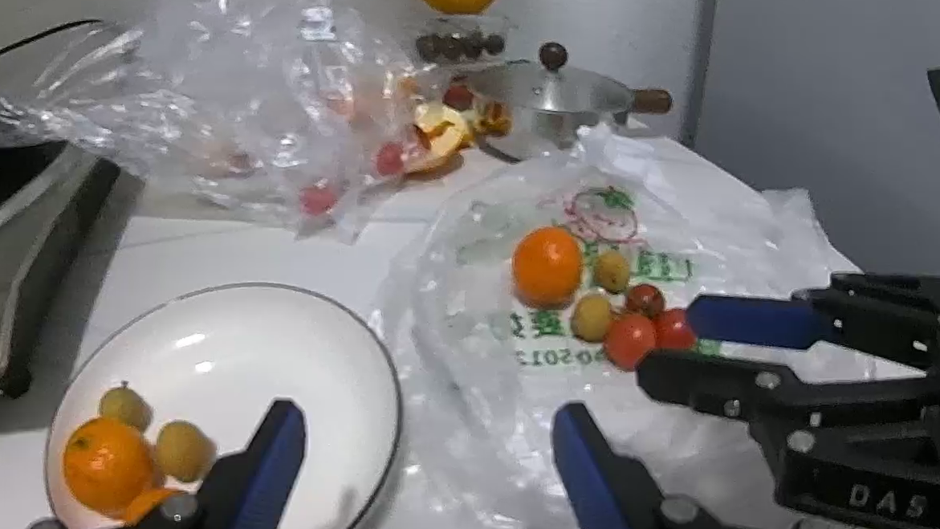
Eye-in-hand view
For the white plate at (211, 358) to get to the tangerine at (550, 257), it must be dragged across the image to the right.
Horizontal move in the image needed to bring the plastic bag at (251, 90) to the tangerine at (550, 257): right.
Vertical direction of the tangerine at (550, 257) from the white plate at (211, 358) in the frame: up
